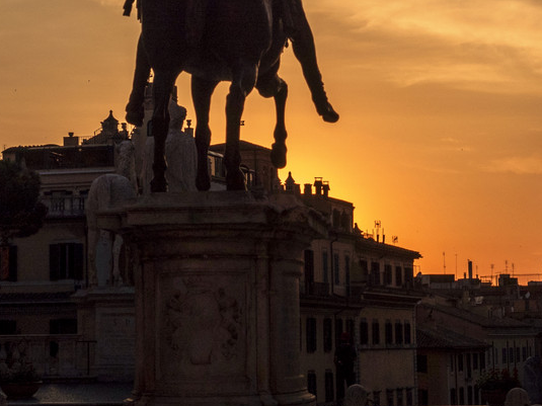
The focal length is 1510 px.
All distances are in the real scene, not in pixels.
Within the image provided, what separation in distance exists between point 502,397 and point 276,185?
9.59 meters

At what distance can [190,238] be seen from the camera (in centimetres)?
1345

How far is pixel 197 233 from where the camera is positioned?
44.0 ft

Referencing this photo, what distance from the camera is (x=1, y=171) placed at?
253 feet

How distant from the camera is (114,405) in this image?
24.6m

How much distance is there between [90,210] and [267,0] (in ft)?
50.0

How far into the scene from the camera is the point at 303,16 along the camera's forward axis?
15249mm

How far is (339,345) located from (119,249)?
291 inches

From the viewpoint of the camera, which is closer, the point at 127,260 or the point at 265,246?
the point at 265,246

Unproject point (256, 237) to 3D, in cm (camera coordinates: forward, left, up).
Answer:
(1348, 12, -31)

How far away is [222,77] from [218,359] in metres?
2.79

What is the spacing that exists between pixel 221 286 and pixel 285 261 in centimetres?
73

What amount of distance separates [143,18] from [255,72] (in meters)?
1.15

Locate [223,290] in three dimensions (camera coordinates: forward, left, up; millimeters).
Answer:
(13474, 418, -770)

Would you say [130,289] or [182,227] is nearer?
[182,227]

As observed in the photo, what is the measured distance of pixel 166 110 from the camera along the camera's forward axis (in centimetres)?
1433

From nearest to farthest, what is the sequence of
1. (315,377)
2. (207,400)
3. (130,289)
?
(207,400)
(130,289)
(315,377)

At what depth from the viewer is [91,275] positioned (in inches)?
3110

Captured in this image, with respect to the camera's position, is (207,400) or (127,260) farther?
(127,260)

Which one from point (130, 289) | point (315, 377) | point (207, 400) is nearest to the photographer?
point (207, 400)

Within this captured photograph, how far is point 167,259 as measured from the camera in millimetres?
13551

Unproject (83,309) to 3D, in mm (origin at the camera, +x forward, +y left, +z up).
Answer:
(34141, 4152, -2358)

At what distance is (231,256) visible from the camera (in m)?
13.5
